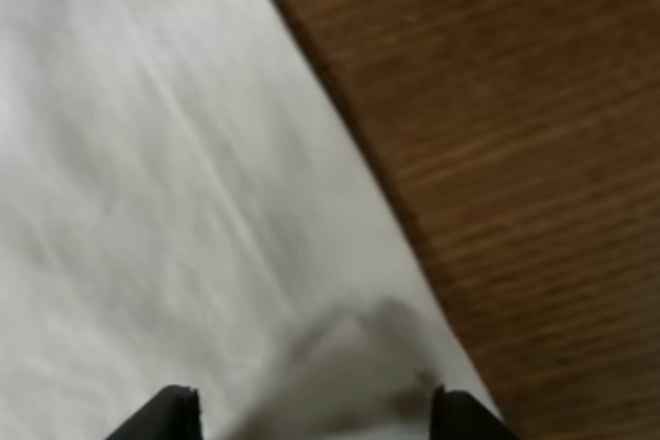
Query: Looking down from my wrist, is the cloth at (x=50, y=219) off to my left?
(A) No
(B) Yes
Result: (B)
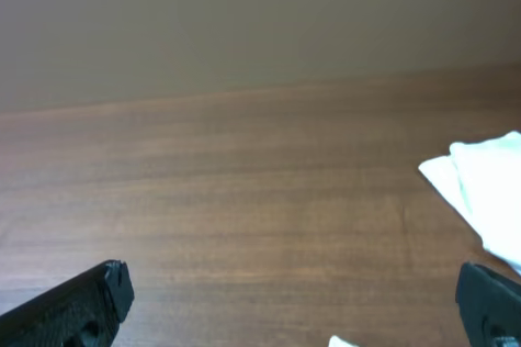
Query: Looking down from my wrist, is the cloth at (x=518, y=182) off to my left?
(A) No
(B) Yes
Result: (A)
